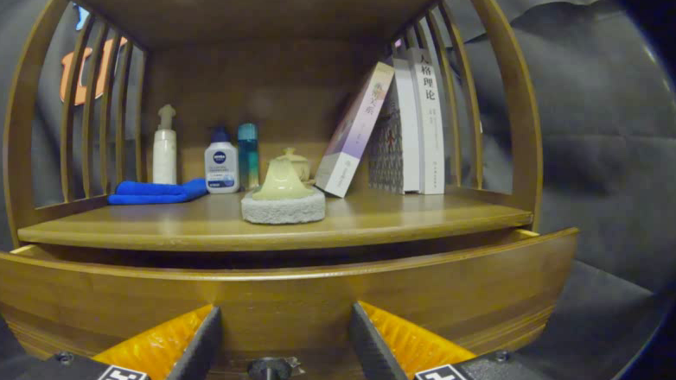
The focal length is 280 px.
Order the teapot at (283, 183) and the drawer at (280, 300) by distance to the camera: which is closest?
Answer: the drawer
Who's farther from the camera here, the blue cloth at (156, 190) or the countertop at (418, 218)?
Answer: the blue cloth
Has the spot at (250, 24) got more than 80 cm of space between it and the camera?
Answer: nope
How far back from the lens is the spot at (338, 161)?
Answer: approx. 38.0 cm
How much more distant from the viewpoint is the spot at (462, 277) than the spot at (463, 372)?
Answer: approx. 10.0 cm
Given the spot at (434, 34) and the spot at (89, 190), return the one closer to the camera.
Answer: the spot at (89, 190)
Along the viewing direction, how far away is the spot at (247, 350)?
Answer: approx. 13.7 cm
